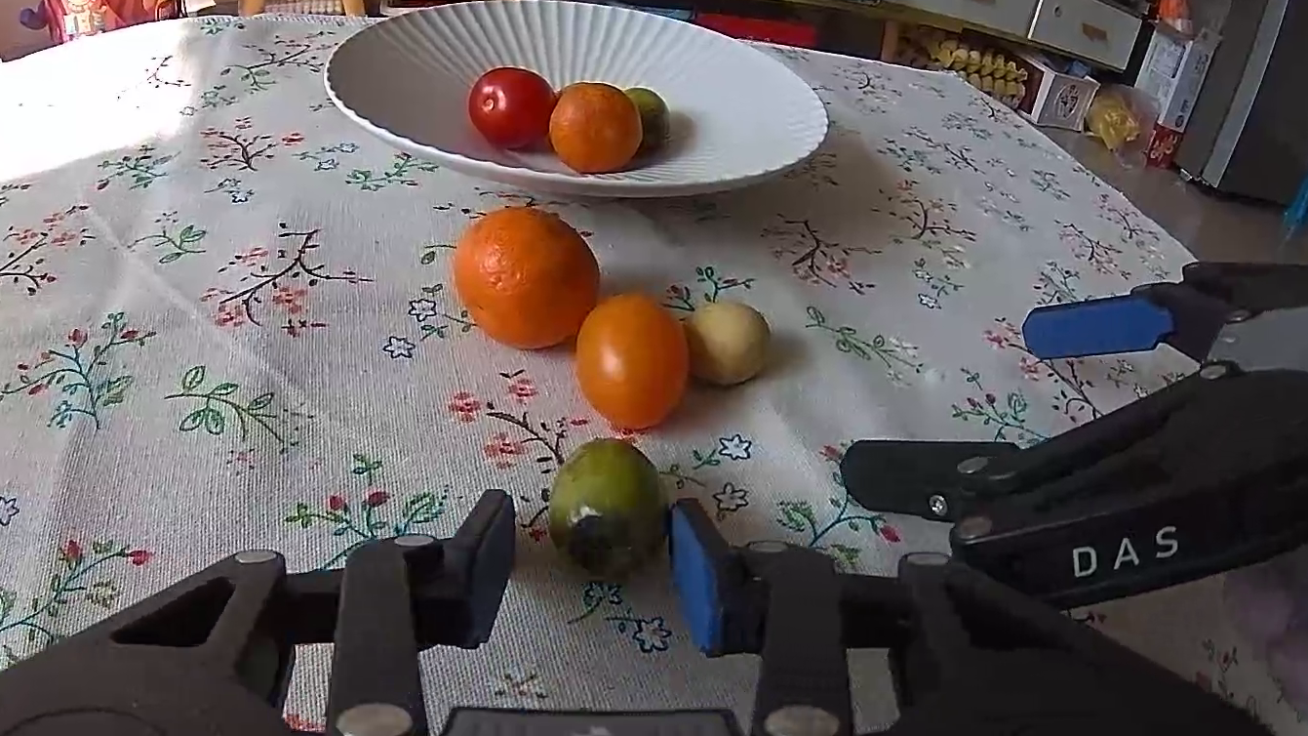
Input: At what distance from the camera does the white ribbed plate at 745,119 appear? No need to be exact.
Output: 31 centimetres
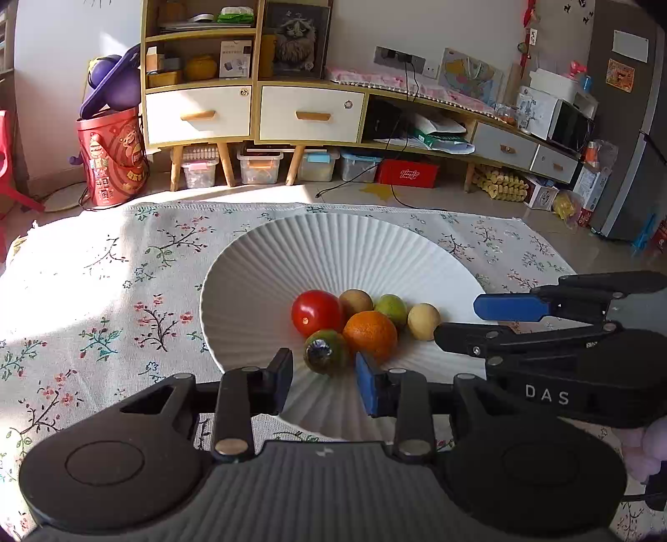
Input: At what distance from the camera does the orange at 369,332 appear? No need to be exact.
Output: 19 centimetres
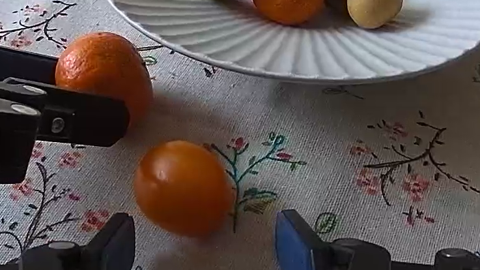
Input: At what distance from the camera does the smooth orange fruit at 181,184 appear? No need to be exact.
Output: 14 centimetres
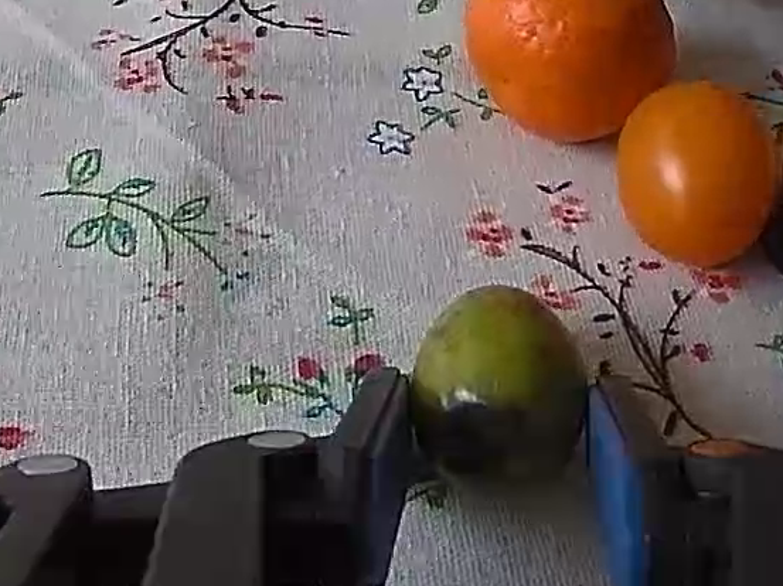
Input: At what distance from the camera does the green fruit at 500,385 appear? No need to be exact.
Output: 14 centimetres
